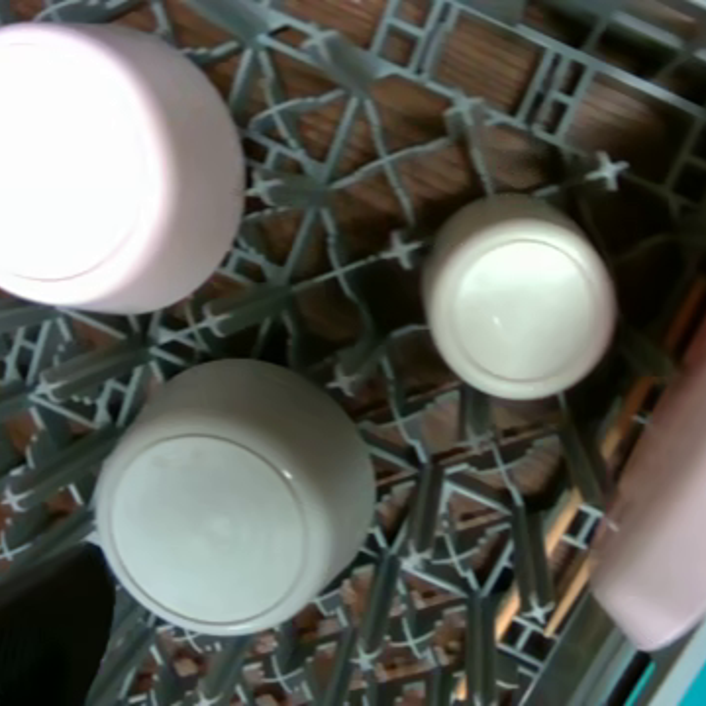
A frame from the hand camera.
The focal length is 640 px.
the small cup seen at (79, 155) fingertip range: 20.1 cm
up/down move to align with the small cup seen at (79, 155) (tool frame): up by 3.7 cm
